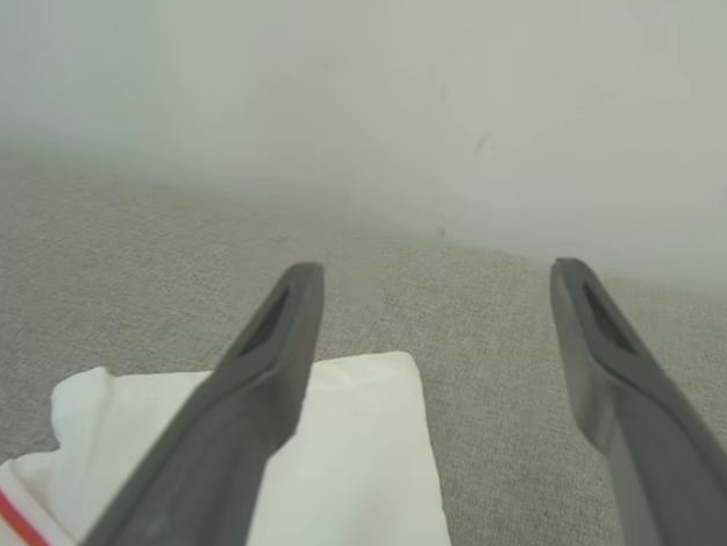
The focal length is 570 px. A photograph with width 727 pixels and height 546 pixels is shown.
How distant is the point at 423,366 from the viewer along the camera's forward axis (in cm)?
20.8

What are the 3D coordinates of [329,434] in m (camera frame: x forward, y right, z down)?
(0.183, -0.009, 0.049)

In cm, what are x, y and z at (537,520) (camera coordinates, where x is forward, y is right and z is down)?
(16.5, 5.0, 7.1)

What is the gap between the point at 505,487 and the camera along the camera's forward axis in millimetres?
173

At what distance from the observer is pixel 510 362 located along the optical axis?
210 millimetres

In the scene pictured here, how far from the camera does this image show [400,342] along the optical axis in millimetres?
216

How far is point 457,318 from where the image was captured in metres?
0.23

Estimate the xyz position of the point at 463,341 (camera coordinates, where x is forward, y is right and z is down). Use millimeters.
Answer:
(217, 38, 26)

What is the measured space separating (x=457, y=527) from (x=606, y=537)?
4.3cm

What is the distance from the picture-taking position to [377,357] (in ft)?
0.68

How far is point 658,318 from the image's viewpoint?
0.24m

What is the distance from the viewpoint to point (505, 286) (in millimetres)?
243

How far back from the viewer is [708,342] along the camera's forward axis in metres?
0.22
